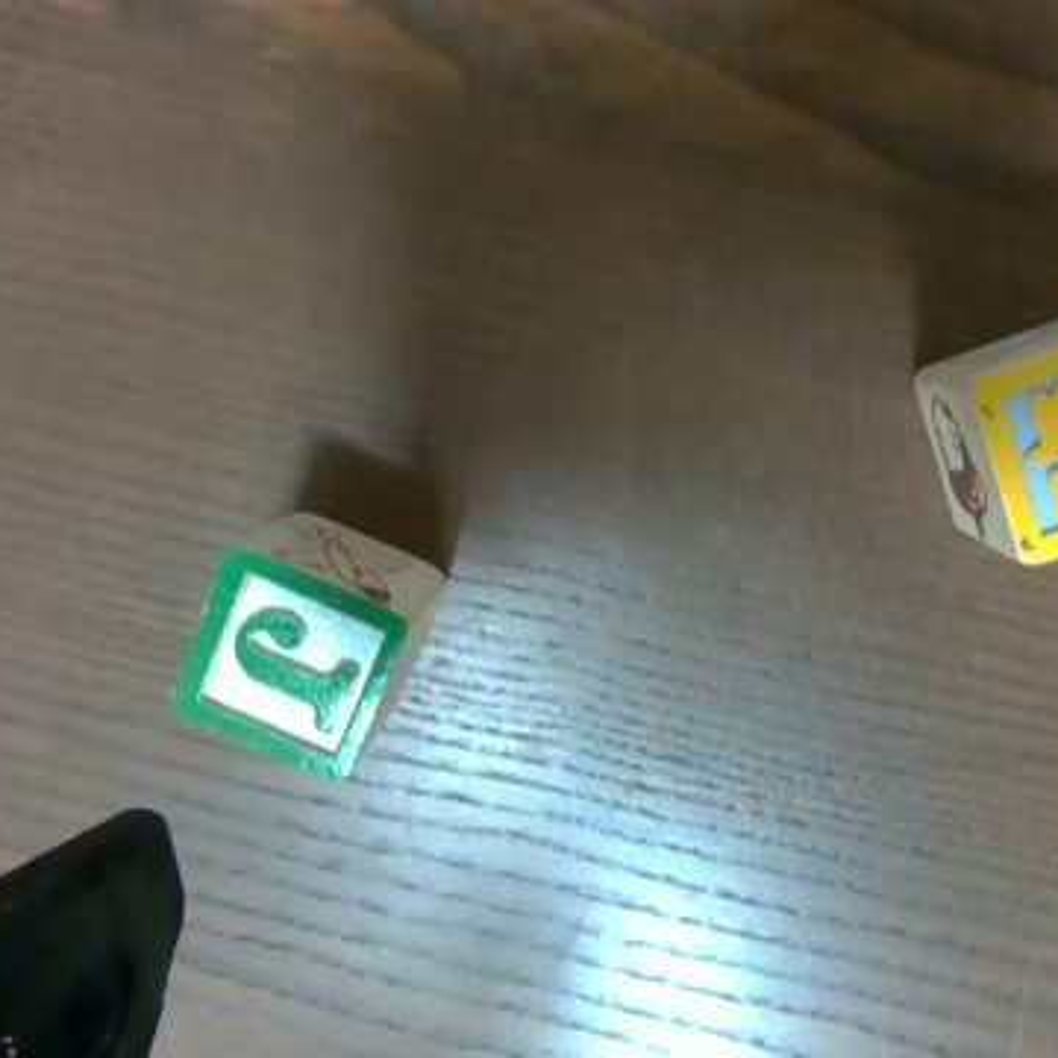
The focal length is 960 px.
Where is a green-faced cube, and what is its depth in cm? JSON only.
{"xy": [318, 606], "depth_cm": 14.4}
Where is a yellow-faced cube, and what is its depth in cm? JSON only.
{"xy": [1056, 409], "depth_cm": 13.8}
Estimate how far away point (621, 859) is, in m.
0.18
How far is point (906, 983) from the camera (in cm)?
18.8
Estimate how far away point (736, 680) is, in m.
0.18
